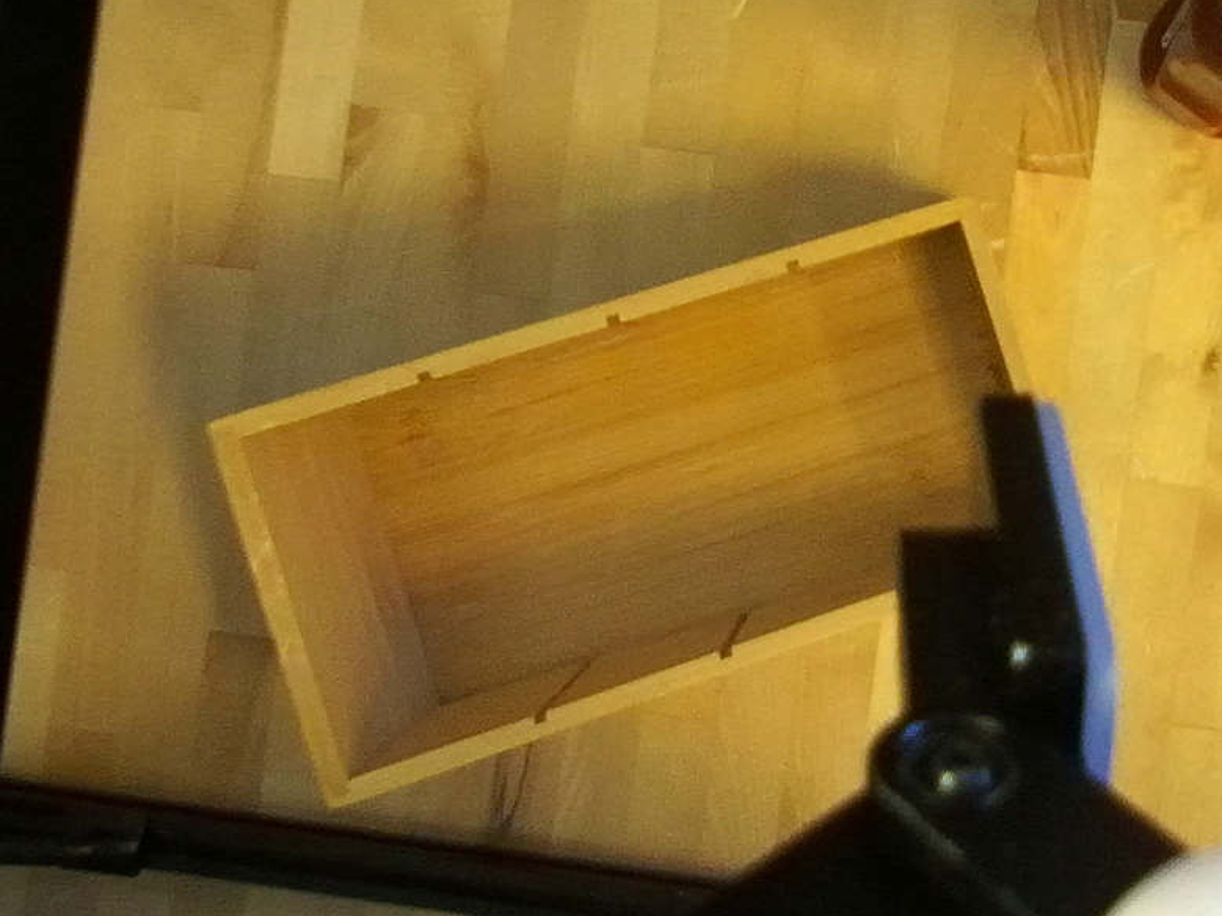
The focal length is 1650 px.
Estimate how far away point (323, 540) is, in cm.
55.2
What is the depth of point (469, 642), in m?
0.616
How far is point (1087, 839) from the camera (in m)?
0.098
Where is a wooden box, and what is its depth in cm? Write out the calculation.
Pixel: (576, 508)
Edges: (267, 616), (1013, 386)
Apparent size = √((1013 − 267)² + (616 − 386)²) = 781 px
Physical size ≈ 27.0 cm
Distance from the camera = focal length × physical size / apparent size = 1650 × 27.0 / 781 = 57.0 cm
